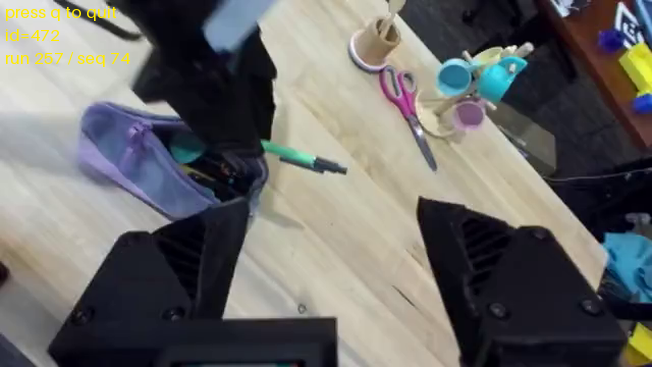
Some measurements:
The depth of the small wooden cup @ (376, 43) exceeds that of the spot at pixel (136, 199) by 161 mm.
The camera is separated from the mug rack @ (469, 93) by 622 mm.
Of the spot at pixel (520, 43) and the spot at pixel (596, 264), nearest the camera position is the spot at pixel (596, 264).
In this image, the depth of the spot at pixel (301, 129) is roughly 577 mm.
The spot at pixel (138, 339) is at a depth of 93 mm.
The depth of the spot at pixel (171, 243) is 134 mm.
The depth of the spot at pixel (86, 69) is 473 mm.
